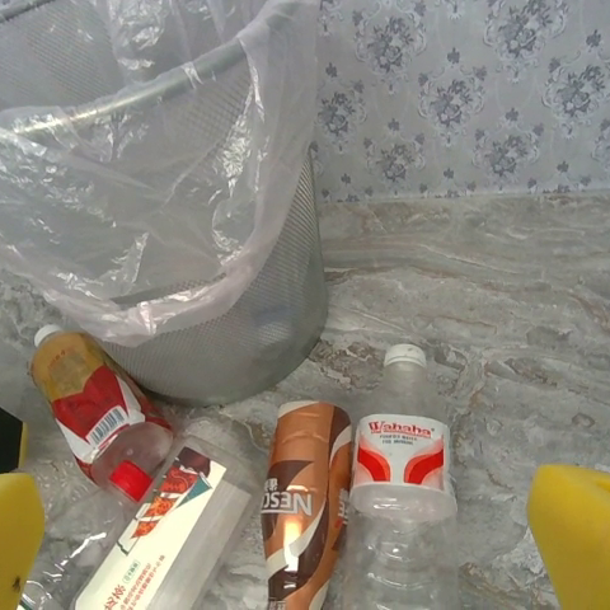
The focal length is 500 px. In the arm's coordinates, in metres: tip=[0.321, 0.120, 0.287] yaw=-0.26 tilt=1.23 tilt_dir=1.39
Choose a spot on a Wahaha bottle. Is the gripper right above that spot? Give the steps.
Wahaha bottle: at (402, 450)
Going straight down, the gripper lands: below the picture
Gap right in the picture ≈ 0.032 m
Gap up in the picture ≈ 0.111 m
Picture right, in the arm's axes = (cos(yaw), sin(yaw)) = (cos(-0.26), sin(-0.26)) = (0.966, -0.257)
Picture up, in the arm's axes = (-sin(yaw), cos(yaw)) = (0.257, 0.966)
Move = gap right × picture right + gap up × picture up = 0.032 × (0.966, -0.257) + 0.111 × (0.257, 0.966) = (0.059, 0.099) m
New position = tip + move = (0.321, 0.120) + (0.059, 0.099) = (0.380, 0.219) m
Distance to move = √(0.059² + 0.099²) = 0.115 m
Lined up (within 0.02 m)? 0.115 ≥ 0.02, so no
